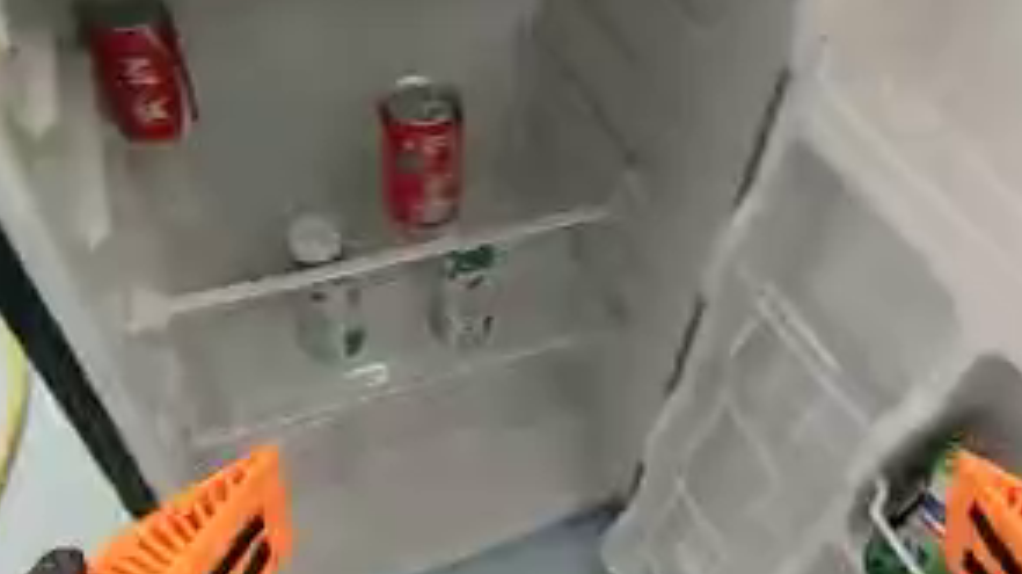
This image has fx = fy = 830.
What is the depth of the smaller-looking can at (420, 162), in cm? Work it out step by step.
Real size ≈ 11.1 cm
Endpoints: (420, 78), (420, 231)
Apparent size = 231 − 78 = 153 px
Depth = focal length × real size ÷ apparent size = 830 × 11.1 ÷ 153 = 60.2 cm
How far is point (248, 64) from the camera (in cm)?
73.2
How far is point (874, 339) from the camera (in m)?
0.439
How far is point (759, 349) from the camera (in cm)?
51.4
